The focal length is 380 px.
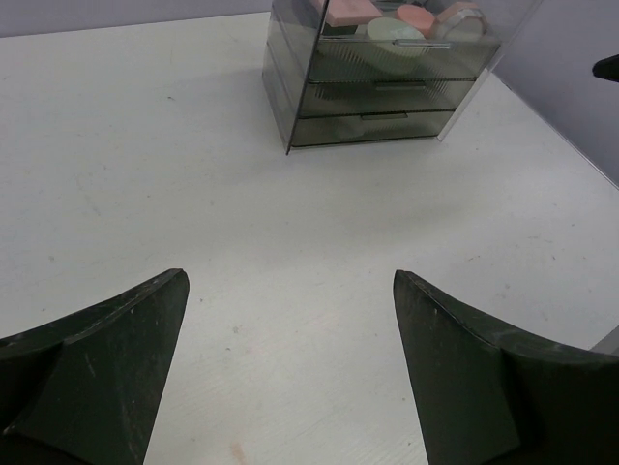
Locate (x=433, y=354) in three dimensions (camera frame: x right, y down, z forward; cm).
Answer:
(3.6, 3.3, 10.5)

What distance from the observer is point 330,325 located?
388 mm

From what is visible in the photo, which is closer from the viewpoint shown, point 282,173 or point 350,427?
point 350,427

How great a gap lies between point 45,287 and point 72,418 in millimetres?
331

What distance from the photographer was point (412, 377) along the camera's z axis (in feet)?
0.413

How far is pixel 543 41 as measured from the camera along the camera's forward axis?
684 millimetres

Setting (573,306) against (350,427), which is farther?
(573,306)

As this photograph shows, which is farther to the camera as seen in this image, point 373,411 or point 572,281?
point 572,281

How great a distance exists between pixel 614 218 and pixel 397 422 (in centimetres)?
48.1

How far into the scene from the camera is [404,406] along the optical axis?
0.361 metres

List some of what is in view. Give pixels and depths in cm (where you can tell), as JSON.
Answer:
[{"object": "table", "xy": [145, 145], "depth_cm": 45.6}, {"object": "clear box", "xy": [377, 98]}]

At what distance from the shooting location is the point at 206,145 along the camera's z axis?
1.562ft

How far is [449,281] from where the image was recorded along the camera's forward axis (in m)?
0.446

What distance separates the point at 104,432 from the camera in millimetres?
90

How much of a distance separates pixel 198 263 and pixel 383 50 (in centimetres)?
30.1

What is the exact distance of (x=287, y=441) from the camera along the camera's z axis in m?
0.325

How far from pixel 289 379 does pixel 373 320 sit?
0.109m

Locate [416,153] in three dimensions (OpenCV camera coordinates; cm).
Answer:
(16.6, -12.0, 55.1)
